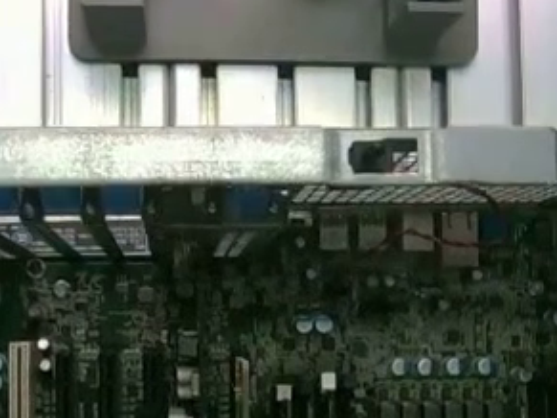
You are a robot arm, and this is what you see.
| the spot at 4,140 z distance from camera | 208 mm |
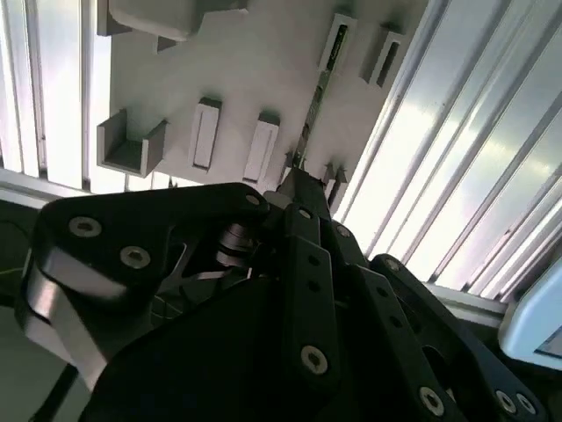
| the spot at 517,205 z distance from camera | 314 mm |
